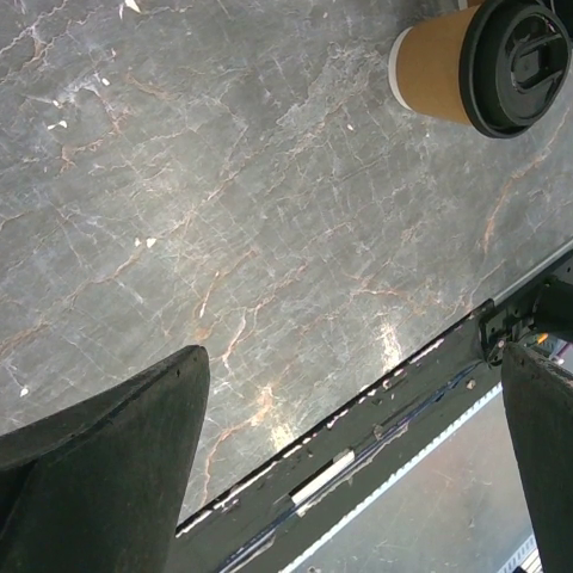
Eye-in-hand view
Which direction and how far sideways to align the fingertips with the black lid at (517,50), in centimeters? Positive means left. -9.9
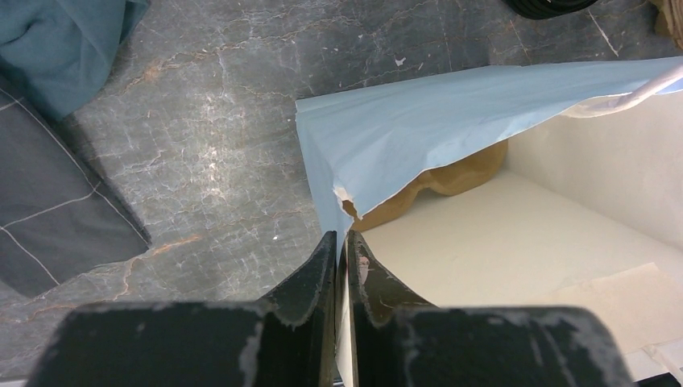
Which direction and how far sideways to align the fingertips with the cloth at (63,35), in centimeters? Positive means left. +21.4
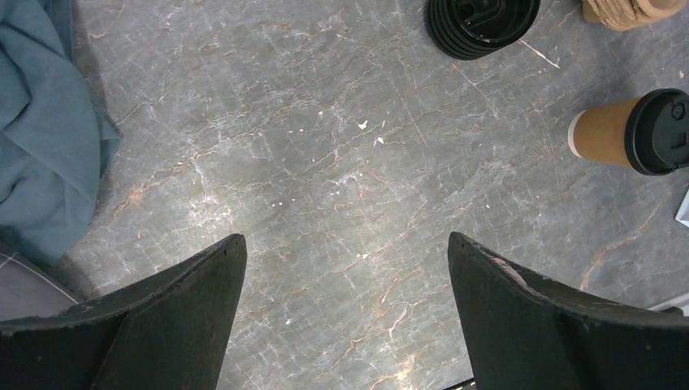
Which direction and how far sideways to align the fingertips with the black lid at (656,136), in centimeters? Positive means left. -30.3
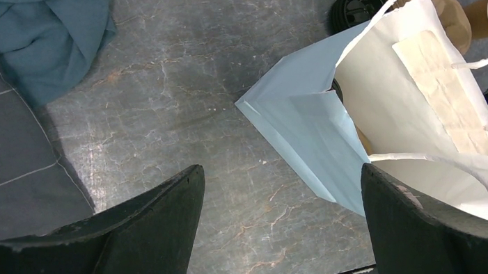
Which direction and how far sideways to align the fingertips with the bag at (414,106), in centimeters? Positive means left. -14.1
